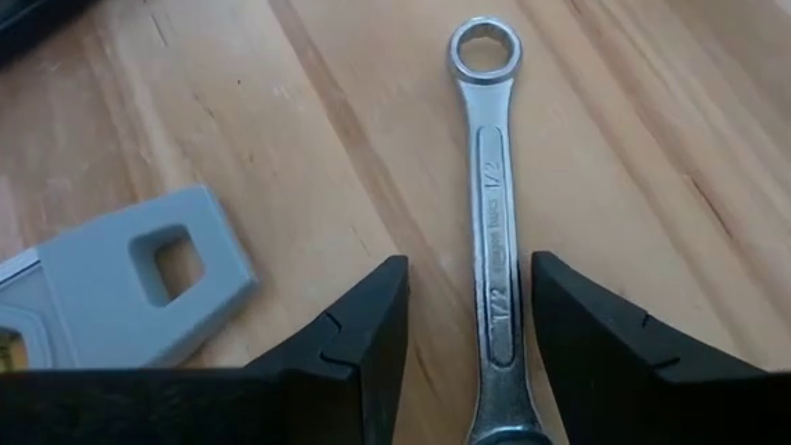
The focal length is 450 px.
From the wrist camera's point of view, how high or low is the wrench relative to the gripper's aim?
Offset is 2.2 centimeters down.
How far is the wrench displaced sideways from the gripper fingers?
Just about 0.4 centimeters to the right.
